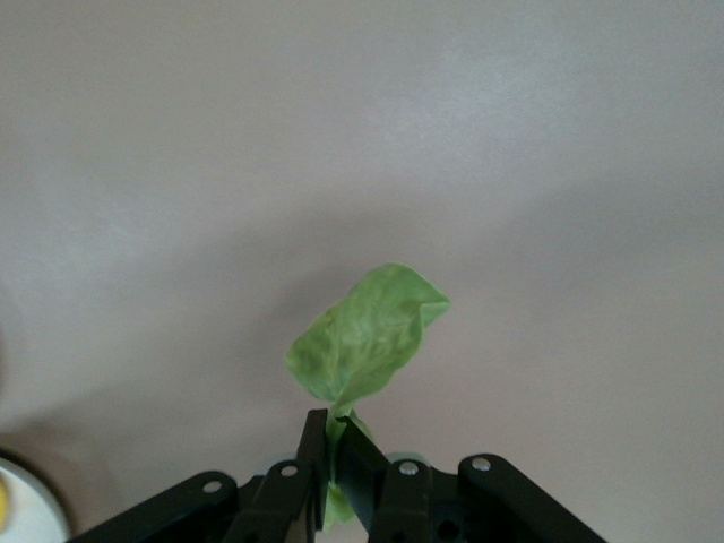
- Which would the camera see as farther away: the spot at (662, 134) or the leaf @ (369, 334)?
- the spot at (662, 134)
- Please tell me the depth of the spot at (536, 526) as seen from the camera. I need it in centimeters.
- 9 centimeters
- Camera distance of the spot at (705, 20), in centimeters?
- 31 centimeters
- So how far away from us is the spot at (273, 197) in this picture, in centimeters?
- 36 centimeters
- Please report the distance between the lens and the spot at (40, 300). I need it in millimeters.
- 395 millimeters
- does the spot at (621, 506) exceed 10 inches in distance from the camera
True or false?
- true
